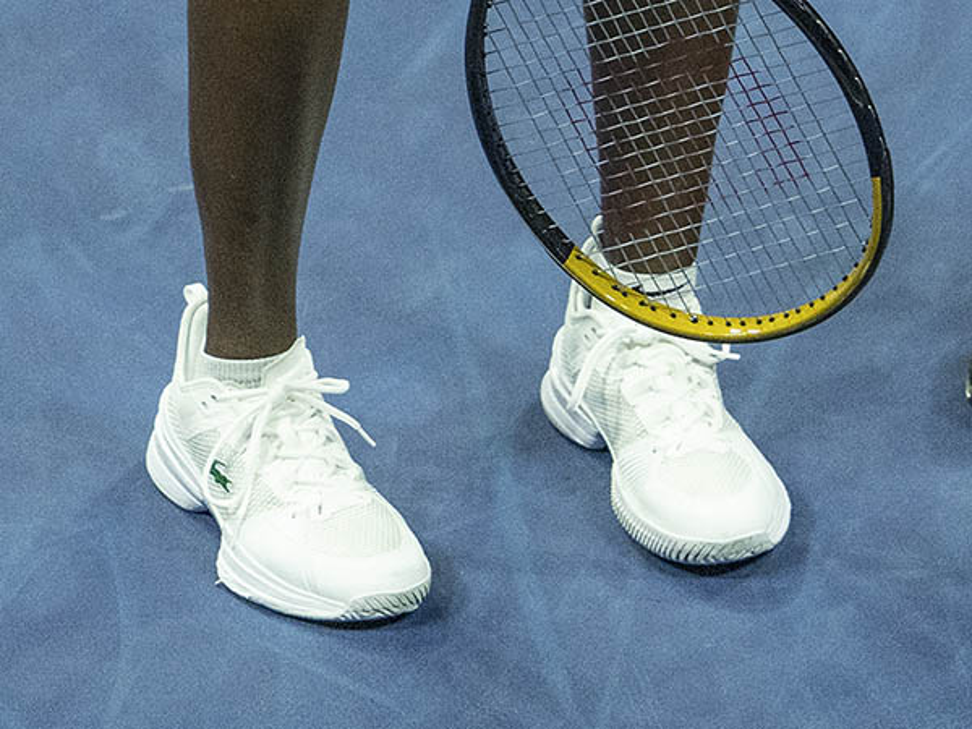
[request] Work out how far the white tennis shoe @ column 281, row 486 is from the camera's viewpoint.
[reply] about 1.789 m
